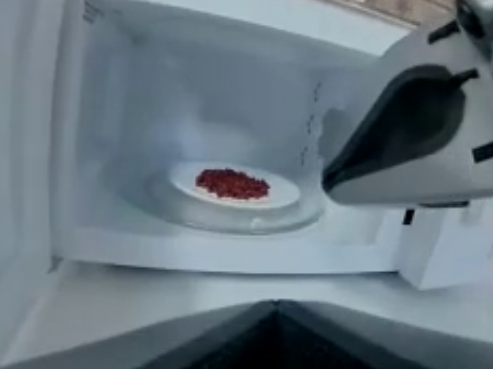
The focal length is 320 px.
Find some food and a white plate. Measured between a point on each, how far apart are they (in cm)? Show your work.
Food: pixel (226, 183), depth: about 36.0 cm
White plate: pixel (183, 174), depth: about 35.7 cm
Gap in the image plane: about 5.0 cm
Depth gap = 36.0 - 35.7 = 0.3 cm
Distance = sqrt(gap in the image plane^2 + depth gap^2) = sqrt(5.0^2 + 0.3^2) = 5.0 cm
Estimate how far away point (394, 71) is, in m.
0.155
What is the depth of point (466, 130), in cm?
11.8
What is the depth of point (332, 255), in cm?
29.8
